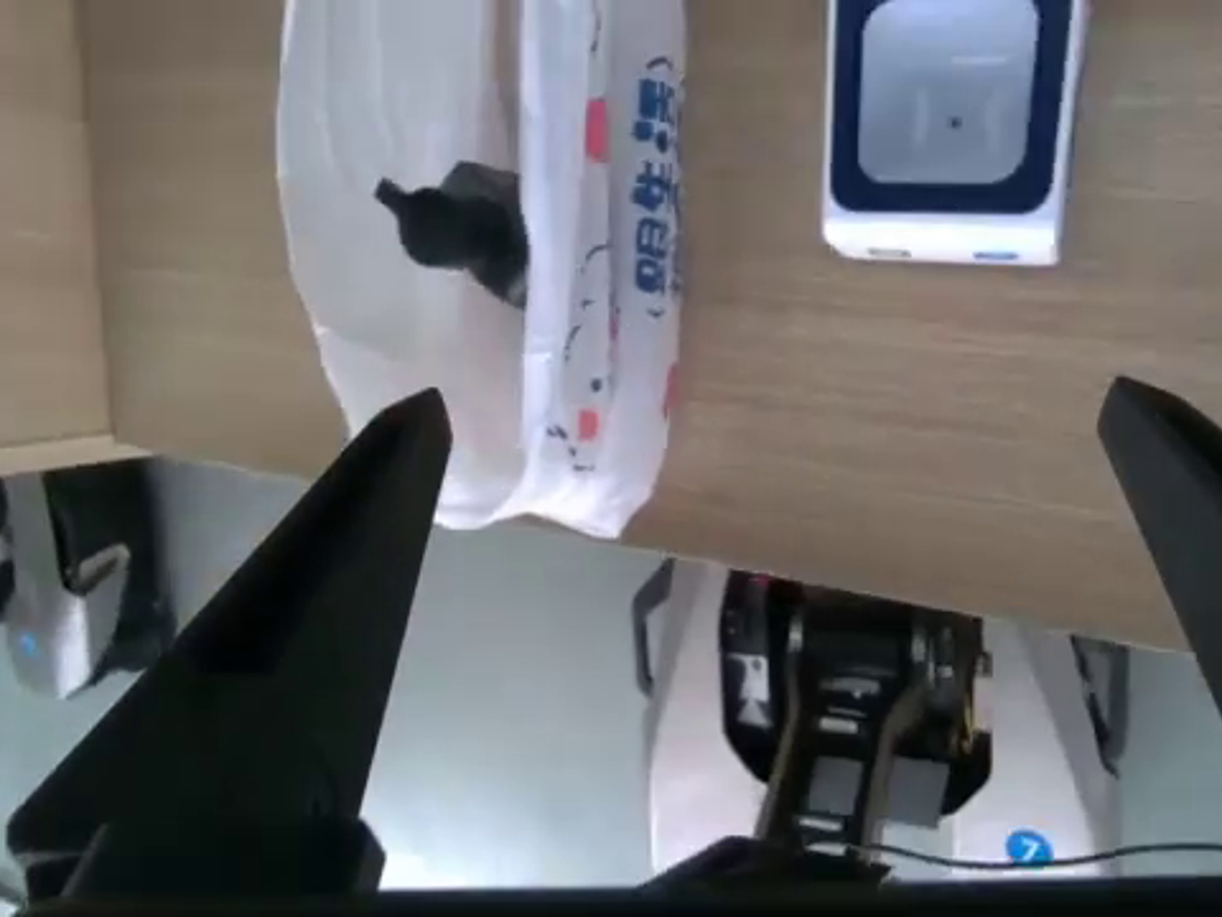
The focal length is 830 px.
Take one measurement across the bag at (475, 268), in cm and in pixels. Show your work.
Physical size ≈ 19.3 cm
Edges: (291, 268), (678, 268)
Size in the image = 678 − 291 = 387 px
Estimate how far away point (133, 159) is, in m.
0.574
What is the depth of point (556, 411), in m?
0.349
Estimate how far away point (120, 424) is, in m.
0.617
